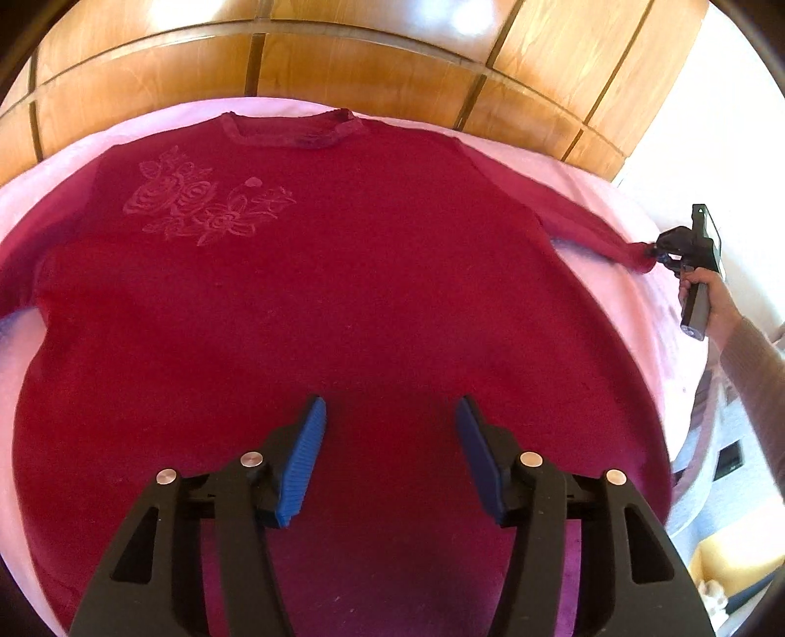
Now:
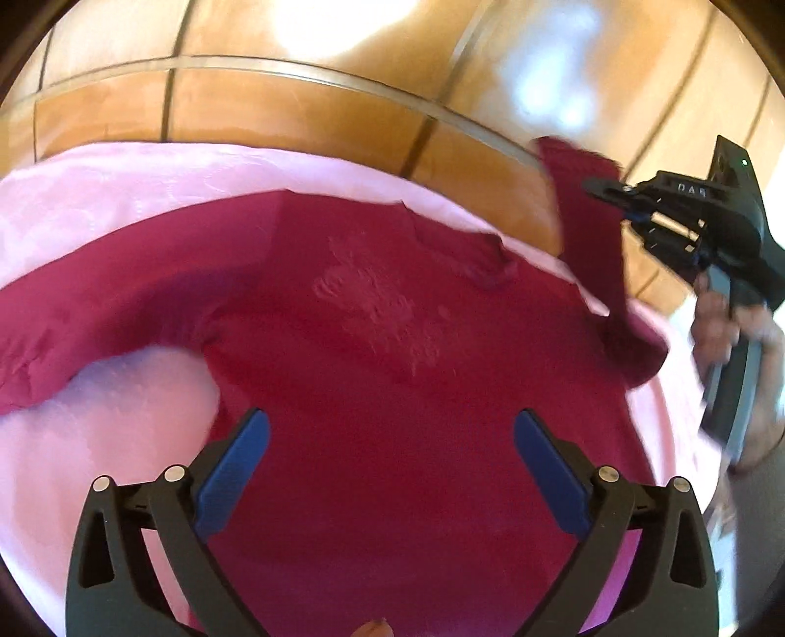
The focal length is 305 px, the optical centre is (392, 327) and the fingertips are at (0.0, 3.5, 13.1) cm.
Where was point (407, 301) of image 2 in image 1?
[212, 185]
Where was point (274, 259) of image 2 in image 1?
[94, 200]
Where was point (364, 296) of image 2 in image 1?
[168, 196]
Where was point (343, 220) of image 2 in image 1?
[159, 145]
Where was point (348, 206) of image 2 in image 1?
[170, 133]
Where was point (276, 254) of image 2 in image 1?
[96, 195]
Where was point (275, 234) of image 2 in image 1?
[96, 180]
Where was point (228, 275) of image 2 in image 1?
[52, 226]
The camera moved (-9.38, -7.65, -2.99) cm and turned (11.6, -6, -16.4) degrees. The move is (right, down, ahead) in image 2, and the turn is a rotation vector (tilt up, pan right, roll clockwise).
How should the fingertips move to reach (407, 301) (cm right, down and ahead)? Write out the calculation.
In image 1: (212, 185)
Lens distortion: too large to triangulate
Depth by eye ≈ 22.7 cm
Right of the camera = (x − centre x) × depth ÷ focal length = (407 − 392) × 22.7 ÷ 305 = 1.1 cm
Down from the camera = (y − centre y) × depth ÷ focal length = (301 − 327) × 22.7 ÷ 305 = -1.9 cm
From the fingertips = (right, down, depth) − fingertips = (1.1, -1.9, 22.7) − (0.0, 3.5, 13.1) = (1.1, -5.4, 9.6) cm
Is that point where the fingertips would close? no
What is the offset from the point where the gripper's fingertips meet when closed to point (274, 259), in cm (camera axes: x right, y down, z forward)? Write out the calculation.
In image 1: (94, 200)
Lens distortion: too large to triangulate
Depth by eye ≈ 19.3 cm
Right of the camera ≈ -8.1 cm
Down from the camera ≈ -4.6 cm
From the fingertips = (right, down, depth) − fingertips = (-8.1, -4.6, 19.3) − (0.0, 3.5, 13.1) = (-8.1, -8.1, 6.2) cm
Is that point where the fingertips would close? no
